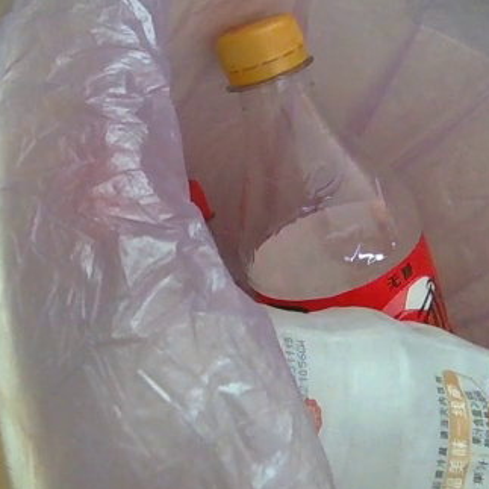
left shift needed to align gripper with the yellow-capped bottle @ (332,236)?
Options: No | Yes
No
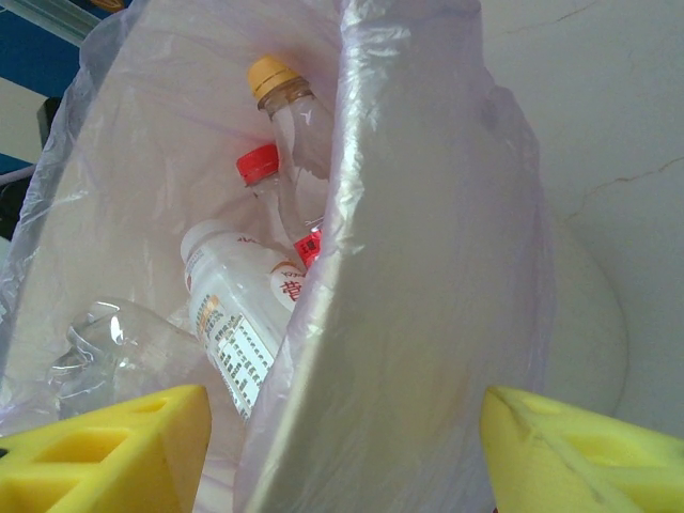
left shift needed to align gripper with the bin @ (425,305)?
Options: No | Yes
No
